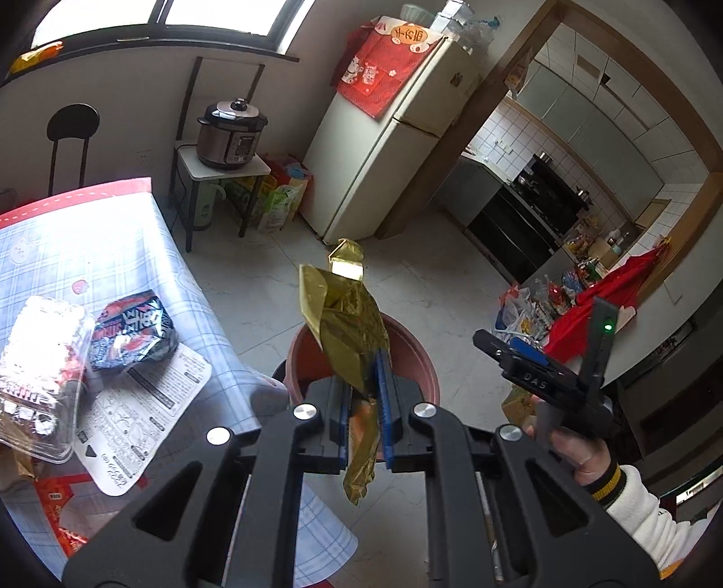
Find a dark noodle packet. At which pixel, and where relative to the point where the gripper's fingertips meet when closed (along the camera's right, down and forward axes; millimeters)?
(136, 335), offset (-215, 9, 67)

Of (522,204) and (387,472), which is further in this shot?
(522,204)

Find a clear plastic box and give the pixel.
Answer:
[41,362]

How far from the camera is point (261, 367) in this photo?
1.029 m

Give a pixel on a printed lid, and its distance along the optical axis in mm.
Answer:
[145, 407], 172 mm

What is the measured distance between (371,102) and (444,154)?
0.667m

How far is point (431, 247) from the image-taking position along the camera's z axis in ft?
7.817

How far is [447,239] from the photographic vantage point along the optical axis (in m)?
2.669

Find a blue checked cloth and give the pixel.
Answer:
[100,253]

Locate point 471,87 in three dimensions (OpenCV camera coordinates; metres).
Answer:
(0.601, -1.113, 1.153)

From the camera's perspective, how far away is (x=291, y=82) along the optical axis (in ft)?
3.820

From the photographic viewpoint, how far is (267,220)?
4.753 feet

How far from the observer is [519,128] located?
259.4 cm

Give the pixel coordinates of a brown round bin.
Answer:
(420, 358)

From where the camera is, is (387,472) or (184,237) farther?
(184,237)

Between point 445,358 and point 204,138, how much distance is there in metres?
1.686

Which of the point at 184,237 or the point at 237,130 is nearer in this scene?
the point at 237,130

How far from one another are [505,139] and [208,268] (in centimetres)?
346.5

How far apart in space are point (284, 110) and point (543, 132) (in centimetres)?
296.5

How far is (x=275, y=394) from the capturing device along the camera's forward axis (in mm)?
307

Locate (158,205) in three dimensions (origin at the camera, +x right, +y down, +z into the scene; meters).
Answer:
(-1.129, -0.467, 1.191)

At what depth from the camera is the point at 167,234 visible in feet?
1.121

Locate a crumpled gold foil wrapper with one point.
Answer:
(348, 317)
